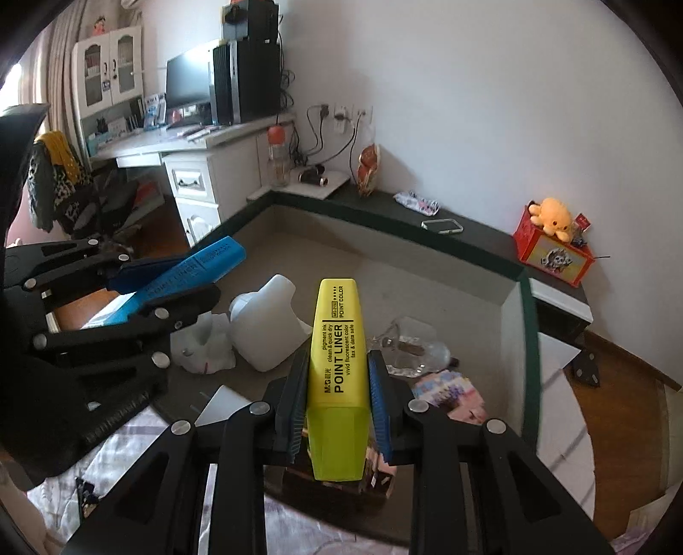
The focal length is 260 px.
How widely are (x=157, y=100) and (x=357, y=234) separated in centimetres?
201.4

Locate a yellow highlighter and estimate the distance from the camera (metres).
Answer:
(339, 341), 0.113 metres

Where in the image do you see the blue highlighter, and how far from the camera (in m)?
(187, 273), 0.132 m

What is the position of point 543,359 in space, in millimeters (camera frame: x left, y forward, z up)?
(-198, 188, -64)

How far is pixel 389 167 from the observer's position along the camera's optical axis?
3.345ft

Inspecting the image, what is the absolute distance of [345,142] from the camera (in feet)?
3.327

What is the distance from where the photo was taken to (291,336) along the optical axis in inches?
6.78

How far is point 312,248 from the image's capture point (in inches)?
10.87

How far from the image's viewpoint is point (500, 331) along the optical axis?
211 millimetres

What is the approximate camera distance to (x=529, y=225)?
0.793 metres

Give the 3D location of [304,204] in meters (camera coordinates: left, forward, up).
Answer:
(0.033, 0.258, 0.090)

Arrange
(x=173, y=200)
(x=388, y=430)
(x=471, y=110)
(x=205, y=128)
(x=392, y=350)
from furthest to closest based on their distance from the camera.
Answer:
1. (x=173, y=200)
2. (x=205, y=128)
3. (x=471, y=110)
4. (x=392, y=350)
5. (x=388, y=430)

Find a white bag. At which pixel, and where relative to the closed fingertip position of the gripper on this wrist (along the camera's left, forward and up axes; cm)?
(204, 345), offset (8.3, 1.8, 0.3)

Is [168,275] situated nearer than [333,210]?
Yes

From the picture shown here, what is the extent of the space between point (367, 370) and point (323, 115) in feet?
3.847

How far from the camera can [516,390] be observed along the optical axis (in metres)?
0.141

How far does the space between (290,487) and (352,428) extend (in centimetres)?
4.3

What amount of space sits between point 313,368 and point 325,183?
1.022 meters

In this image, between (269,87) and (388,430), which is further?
(269,87)

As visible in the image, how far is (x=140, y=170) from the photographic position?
58.35 inches
